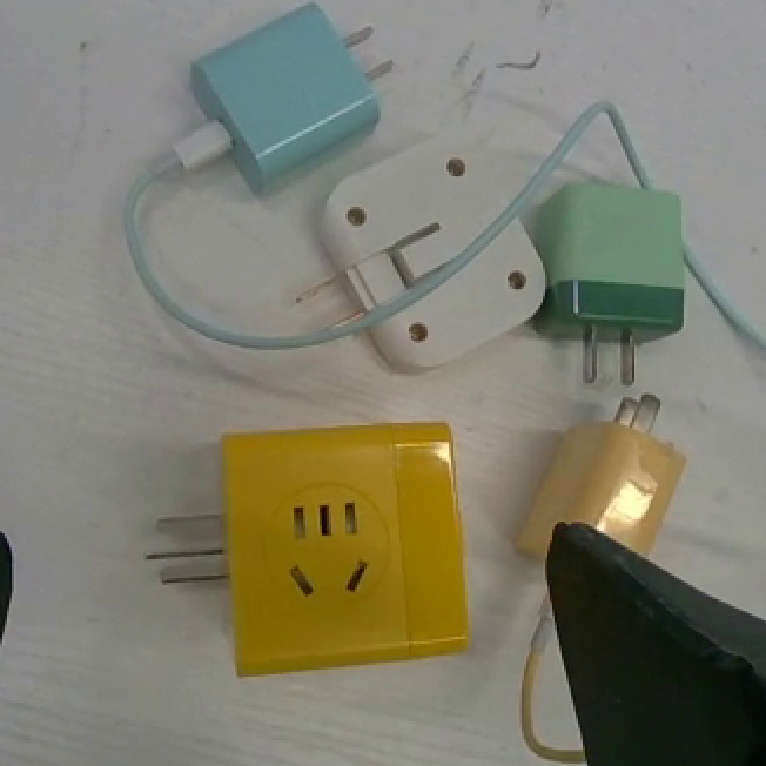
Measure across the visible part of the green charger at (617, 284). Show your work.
Real size ~ 4.1 cm
Opposite edges: (548, 284), (682, 284)
Apparent size = 682 - 548 = 134 px
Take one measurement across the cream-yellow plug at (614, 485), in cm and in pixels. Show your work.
Real size ~ 3.7 cm
Opposite edges: (553, 458), (666, 509)
Apparent size = sqrt((666 - 553)**2 + (509 - 458)**2) = 124 px
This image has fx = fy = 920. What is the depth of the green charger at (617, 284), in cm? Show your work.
Depth = focal length * real size / apparent size = 920 * 4.1 / 134 = 28.1 cm
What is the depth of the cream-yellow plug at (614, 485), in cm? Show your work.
Depth = focal length * real size / apparent size = 920 * 3.7 / 124 = 27.5 cm
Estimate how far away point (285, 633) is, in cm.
21.8
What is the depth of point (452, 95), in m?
0.302
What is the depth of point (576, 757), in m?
0.286
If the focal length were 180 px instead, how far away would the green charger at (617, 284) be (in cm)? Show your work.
Depth = focal length * real size / apparent size = 180 * 4.1 / 134 = 5.5 cm
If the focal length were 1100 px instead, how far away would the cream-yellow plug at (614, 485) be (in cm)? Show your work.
Depth = focal length * real size / apparent size = 1100 * 3.7 / 124 = 32.8 cm
